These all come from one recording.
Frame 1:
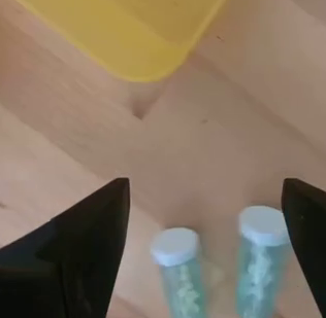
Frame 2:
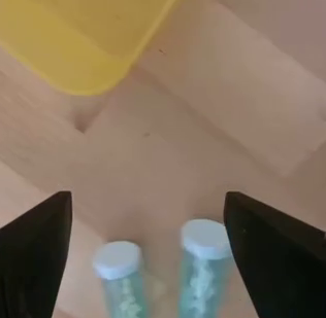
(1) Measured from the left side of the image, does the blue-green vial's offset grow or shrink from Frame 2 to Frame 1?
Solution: Grow
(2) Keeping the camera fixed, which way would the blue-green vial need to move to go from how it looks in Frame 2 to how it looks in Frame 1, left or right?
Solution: Right
